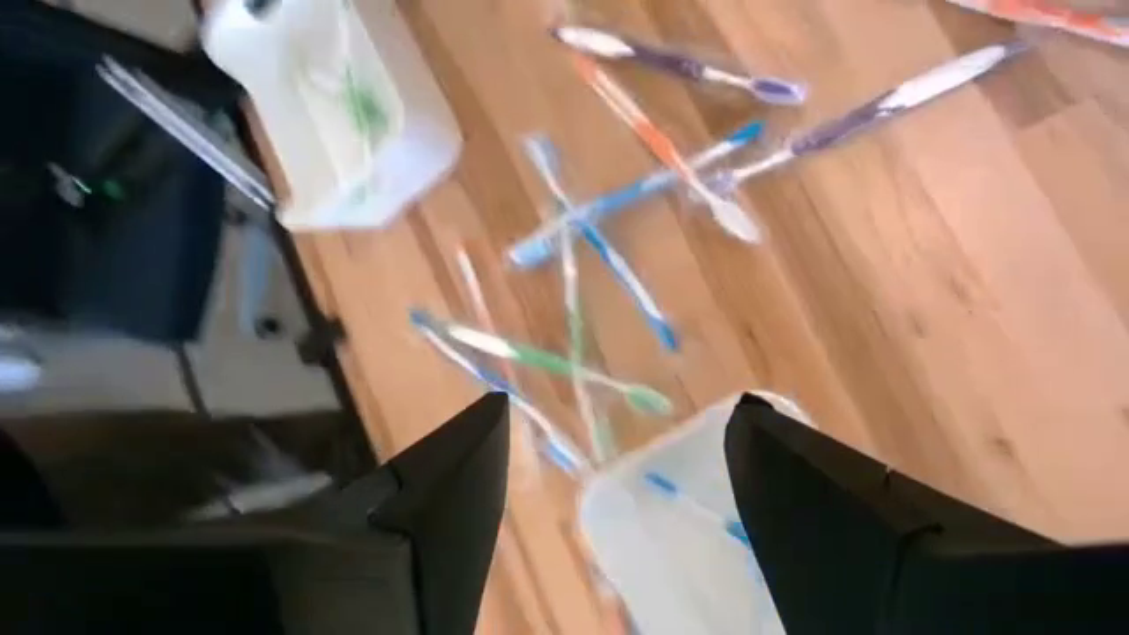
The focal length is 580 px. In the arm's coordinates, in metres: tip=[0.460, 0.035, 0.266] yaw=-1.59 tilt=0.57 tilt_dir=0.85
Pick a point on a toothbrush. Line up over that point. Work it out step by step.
Toothbrush: pixel (597, 43)
Going straight down, the gripper lands at: (775, 348)
Error right in the image ≈ -0.115 m
Error up in the image ≈ 0.208 m
Image right, in the arm's axes = (cos(yaw), sin(yaw)) = (cos(-1.59), sin(-1.59)) = (-0.019, -1.000)
Image up, in the arm's axes = (-sin(yaw), cos(yaw)) = (1.000, -0.019)
Move = error right × image right + error up × image up = -0.115 × (-0.019, -1.000) + 0.208 × (1.000, -0.019) = (0.210, 0.111) m
New position = tip + move = (0.460, 0.035) + (0.210, 0.111) = (0.670, 0.146) m
Distance to move = √(0.210² + 0.111²) = 0.238 m
Lined up already (within 0.02 m)? 0.238 ≥ 0.02, so no
